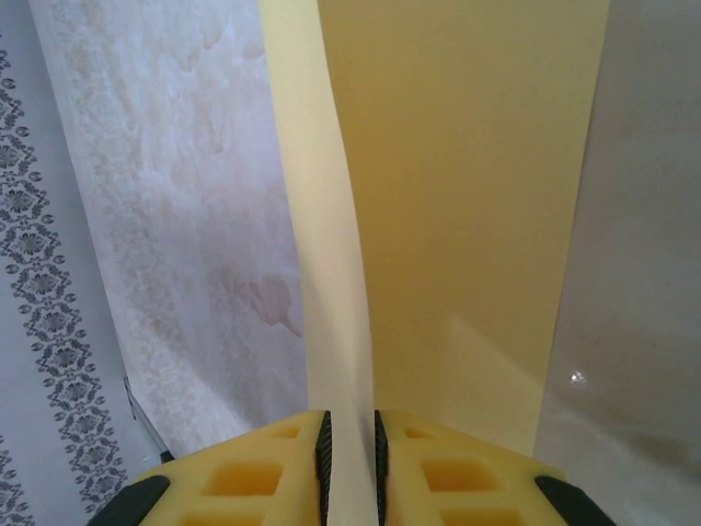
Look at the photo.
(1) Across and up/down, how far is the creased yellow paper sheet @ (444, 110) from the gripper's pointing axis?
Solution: 22 mm right / 62 mm up.
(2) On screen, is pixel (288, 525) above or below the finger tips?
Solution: Below.
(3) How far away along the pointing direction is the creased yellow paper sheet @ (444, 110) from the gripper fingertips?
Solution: 39 mm.
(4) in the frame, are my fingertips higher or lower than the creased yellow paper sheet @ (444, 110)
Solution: Lower.
